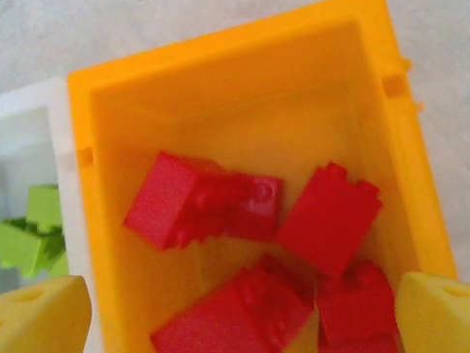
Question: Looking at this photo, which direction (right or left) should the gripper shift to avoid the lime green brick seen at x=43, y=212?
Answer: Right.

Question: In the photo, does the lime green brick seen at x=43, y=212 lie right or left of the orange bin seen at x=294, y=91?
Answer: Left.

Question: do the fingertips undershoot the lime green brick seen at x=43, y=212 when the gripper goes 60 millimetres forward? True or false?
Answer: True.

